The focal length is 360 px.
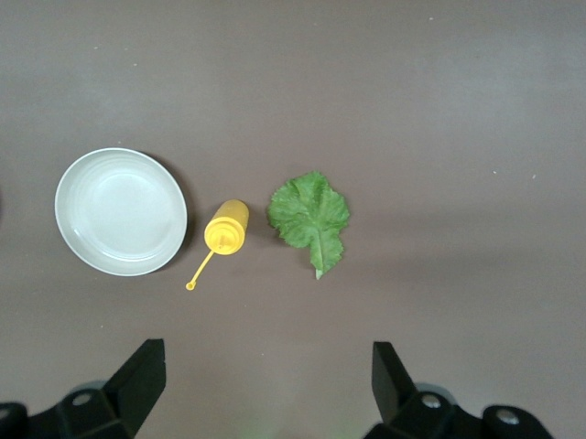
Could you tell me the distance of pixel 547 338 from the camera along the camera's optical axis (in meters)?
0.619

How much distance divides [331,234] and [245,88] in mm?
252

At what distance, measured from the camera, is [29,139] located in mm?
532

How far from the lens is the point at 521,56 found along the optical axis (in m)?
0.515

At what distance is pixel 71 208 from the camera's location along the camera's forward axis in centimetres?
54.1

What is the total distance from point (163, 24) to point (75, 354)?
1.842 ft

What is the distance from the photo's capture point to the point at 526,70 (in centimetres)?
51.9

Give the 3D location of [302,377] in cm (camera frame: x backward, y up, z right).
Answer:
(-63.0, -27.9, 1.3)

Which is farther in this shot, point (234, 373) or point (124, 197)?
point (234, 373)

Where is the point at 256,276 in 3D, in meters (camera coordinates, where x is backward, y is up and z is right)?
(-0.586, -0.092, -0.064)

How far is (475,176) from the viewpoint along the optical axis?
553 millimetres

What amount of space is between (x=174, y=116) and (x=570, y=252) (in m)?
0.674

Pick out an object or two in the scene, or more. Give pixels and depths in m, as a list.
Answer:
- lettuce leaf [311,218]: 0.534 m
- yellow mustard bottle [225,229]: 0.418 m
- beige plate [121,210]: 0.552 m

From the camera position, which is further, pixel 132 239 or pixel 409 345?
pixel 409 345

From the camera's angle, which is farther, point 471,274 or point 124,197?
point 471,274

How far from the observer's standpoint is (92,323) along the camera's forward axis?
60.1cm

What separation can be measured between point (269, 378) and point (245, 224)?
313 millimetres

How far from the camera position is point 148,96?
1.705 ft
